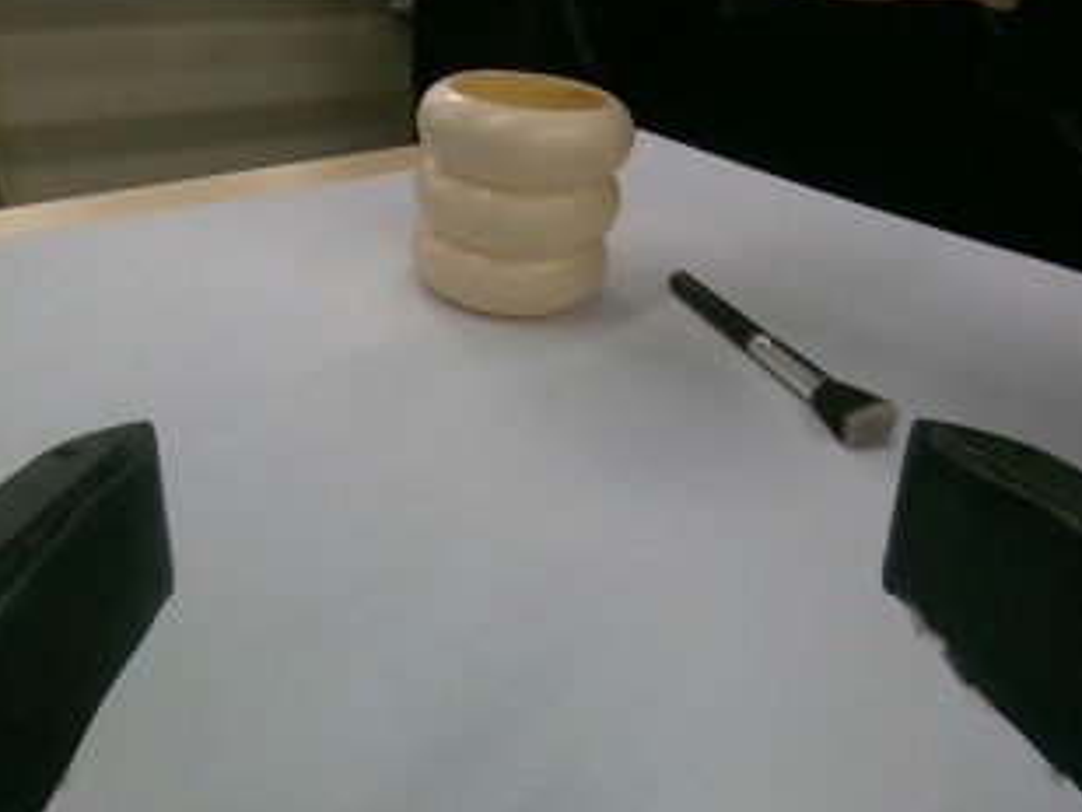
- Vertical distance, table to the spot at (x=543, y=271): 0.027 m.
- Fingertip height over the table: 0.106 m.
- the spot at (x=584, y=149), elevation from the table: 0.085 m.
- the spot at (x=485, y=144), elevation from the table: 0.084 m.
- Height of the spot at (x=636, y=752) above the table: 0.000 m.
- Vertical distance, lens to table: 0.174 m.
